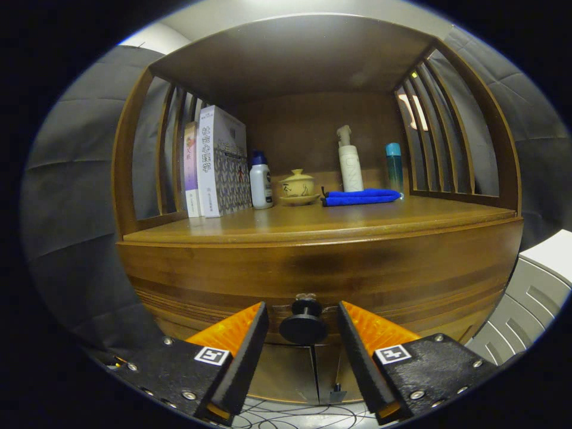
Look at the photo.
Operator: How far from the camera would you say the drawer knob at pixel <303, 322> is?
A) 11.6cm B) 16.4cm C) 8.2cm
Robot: A) 11.6cm
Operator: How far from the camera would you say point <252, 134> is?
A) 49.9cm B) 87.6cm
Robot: A) 49.9cm
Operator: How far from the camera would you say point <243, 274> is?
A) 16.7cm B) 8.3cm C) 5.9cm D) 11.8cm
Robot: A) 16.7cm
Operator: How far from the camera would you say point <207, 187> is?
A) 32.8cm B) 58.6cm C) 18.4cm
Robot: A) 32.8cm
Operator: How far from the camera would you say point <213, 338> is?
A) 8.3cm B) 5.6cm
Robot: A) 8.3cm
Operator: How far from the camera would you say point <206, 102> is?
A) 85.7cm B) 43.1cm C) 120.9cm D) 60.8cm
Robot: B) 43.1cm
